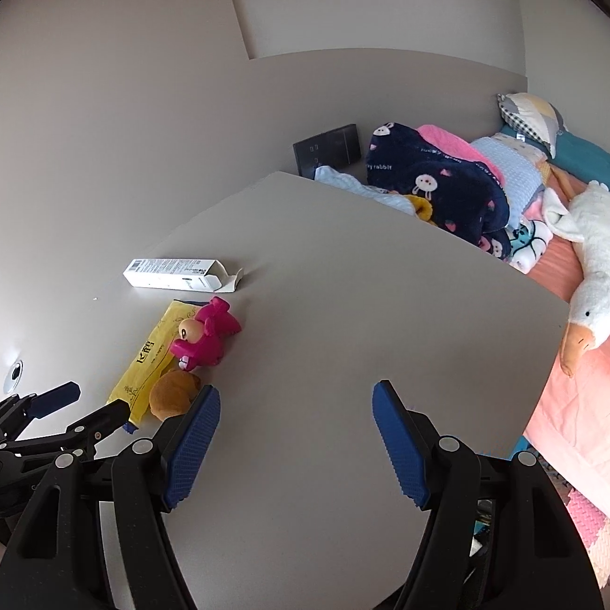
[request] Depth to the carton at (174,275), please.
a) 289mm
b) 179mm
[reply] a
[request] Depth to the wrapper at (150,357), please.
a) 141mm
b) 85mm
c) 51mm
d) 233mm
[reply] d
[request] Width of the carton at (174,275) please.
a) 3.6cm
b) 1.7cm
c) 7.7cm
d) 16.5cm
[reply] a
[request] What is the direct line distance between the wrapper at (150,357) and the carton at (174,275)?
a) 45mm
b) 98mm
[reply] b
